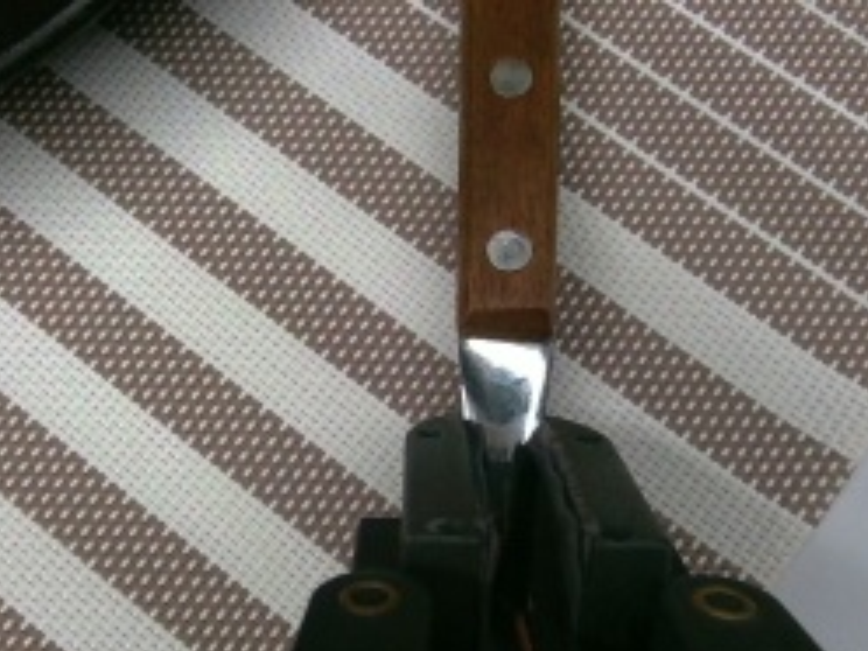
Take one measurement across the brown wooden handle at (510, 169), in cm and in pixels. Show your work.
Actual span: about 1.1 cm
Opposite edges: (460, 169), (554, 169)
Apparent span = 554 - 460 = 94 px
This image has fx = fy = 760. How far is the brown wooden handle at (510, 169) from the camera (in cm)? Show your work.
Distance from the camera = focal length * actual span / apparent span = 760 * 1.1 / 94 = 8.9 cm
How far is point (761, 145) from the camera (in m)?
0.126
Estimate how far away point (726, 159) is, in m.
0.126
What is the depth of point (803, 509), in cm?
11.5
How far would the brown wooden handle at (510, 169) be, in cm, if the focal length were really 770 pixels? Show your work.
Distance from the camera = focal length * actual span / apparent span = 770 * 1.1 / 94 = 9.0 cm
